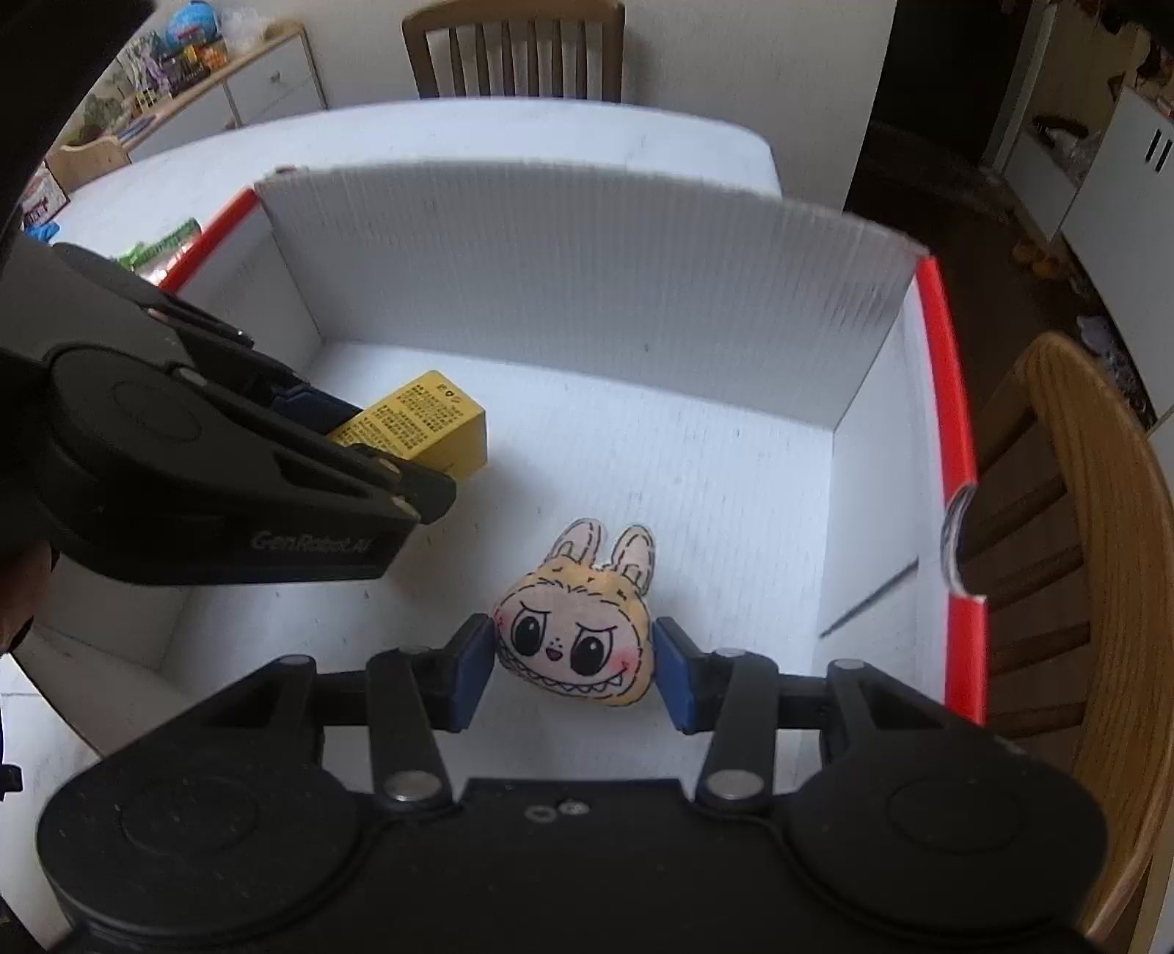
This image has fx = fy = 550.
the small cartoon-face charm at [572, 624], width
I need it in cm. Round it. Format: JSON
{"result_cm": 4}
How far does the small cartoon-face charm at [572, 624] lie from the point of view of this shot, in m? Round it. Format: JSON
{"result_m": 0.13}
